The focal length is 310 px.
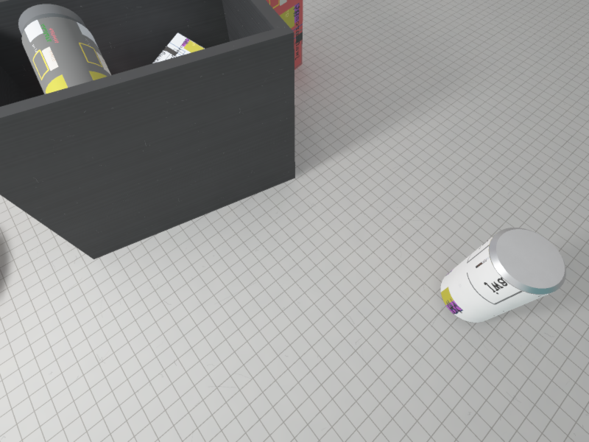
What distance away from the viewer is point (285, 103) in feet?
1.161

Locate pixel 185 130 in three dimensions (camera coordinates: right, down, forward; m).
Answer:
(-0.112, -0.093, 0.321)

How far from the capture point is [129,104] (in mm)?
273

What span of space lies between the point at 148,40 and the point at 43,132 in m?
0.223

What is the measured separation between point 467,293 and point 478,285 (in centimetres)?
2.6

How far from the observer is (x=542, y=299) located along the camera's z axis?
386mm

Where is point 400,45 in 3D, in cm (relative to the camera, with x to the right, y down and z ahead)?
(22.2, -36.6, 65.1)

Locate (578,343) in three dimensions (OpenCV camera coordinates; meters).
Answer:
(0.328, 0.141, 0.361)

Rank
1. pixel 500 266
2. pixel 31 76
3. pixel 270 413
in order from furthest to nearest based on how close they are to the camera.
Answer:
pixel 31 76 → pixel 270 413 → pixel 500 266

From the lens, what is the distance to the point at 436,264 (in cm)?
41.0

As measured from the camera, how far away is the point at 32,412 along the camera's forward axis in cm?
33.0

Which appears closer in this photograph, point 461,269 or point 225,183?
point 461,269

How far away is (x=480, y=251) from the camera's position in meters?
0.309

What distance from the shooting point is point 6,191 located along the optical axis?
285 mm

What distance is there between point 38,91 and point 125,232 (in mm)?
210

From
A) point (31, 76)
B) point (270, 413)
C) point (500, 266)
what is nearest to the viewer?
point (500, 266)

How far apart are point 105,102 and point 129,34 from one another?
196 mm

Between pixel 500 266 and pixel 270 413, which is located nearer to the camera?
pixel 500 266

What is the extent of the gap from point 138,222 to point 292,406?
28.5 centimetres

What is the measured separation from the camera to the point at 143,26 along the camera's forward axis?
1.296 feet

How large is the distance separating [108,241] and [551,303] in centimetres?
56.0

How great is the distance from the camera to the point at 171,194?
1.264ft
